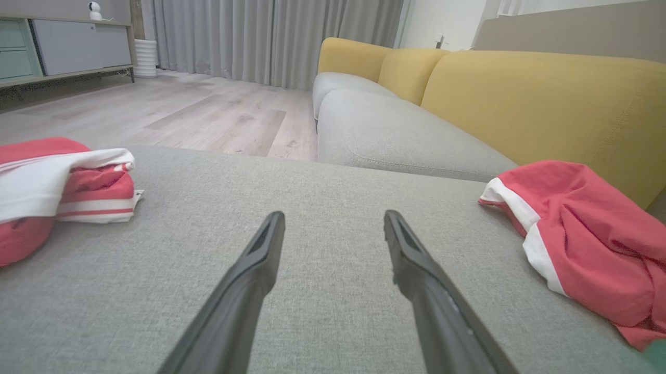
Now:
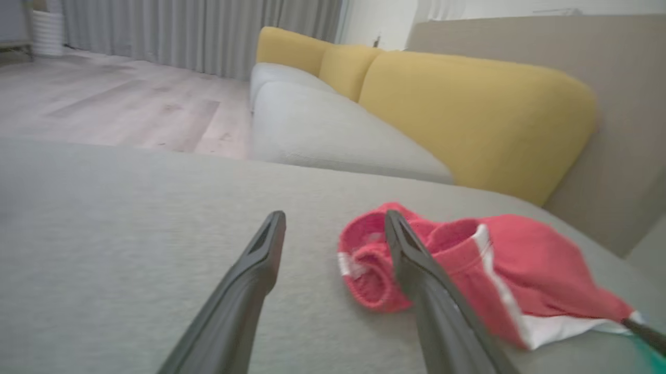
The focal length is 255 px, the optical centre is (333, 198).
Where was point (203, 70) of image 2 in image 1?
[269, 83]
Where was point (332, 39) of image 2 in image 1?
[391, 44]
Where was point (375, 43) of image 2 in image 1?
[438, 44]
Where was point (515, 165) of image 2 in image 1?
[608, 169]
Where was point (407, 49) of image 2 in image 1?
[473, 47]
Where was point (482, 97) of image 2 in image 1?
[566, 95]
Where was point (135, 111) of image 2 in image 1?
[215, 122]
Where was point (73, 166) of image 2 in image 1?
[196, 167]
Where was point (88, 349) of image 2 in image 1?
hidden
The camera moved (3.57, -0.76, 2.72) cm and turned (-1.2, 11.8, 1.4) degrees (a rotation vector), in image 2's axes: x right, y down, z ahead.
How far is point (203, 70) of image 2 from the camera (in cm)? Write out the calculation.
Match in image 1: (269, 83)
Lens distortion: small
Without the rotation = (269, 83) rotated by (1.2, -11.8, -1.4) degrees = (205, 69)
Parallax in x = 205 - 203 = 2 px, too small to triangulate
Depth: about 307.1 cm
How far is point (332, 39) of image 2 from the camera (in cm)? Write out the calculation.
Match in image 1: (391, 44)
Lens distortion: small
Without the rotation = (391, 44) rotated by (1.2, -11.8, -1.4) degrees = (334, 40)
Parallax in x = 334 - 332 = 2 px, too small to triangulate
Depth: about 326.2 cm
